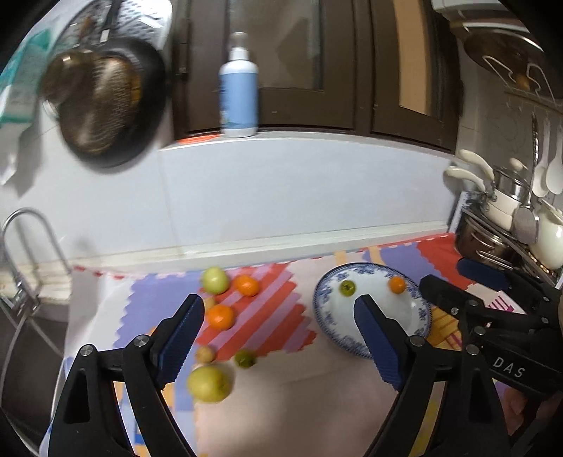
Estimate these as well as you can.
the large yellow-green apple at (209,383) camera distance: 19 cm
blue-patterned white plate pixel: (418,316)
Distance (the spot at pixel (102,306), the blue pump bottle at (239,95)): 46 cm
green apple (x, y): (215,279)
